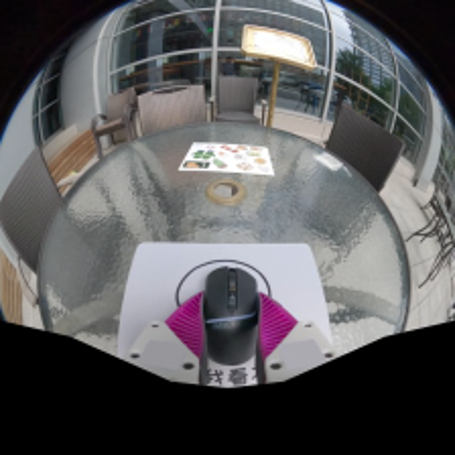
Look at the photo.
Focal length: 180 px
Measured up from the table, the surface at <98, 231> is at 0 millimeters.
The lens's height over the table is 219 millimeters.
